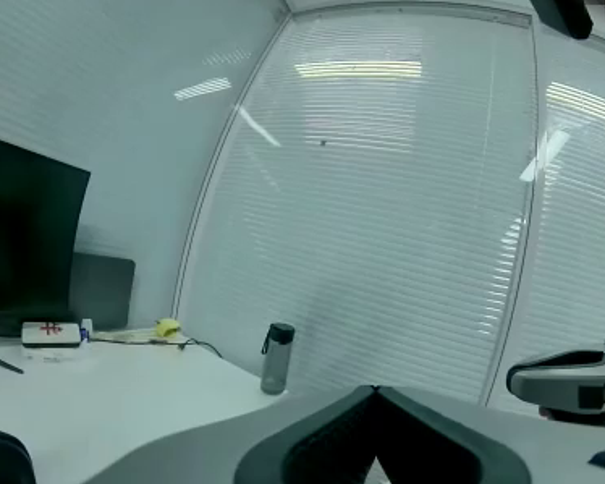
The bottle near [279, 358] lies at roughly 64.7 cm from the camera.
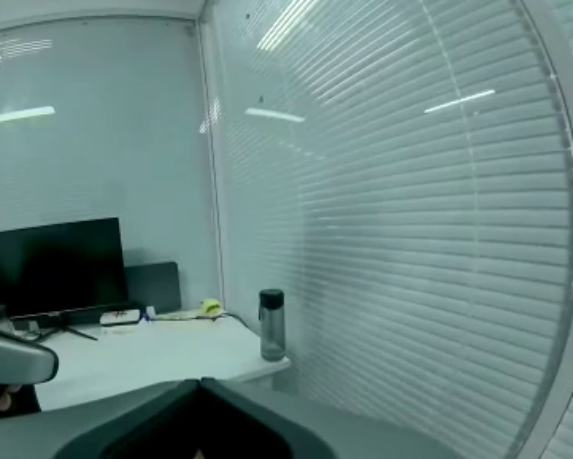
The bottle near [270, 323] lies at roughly 62.7 cm from the camera.
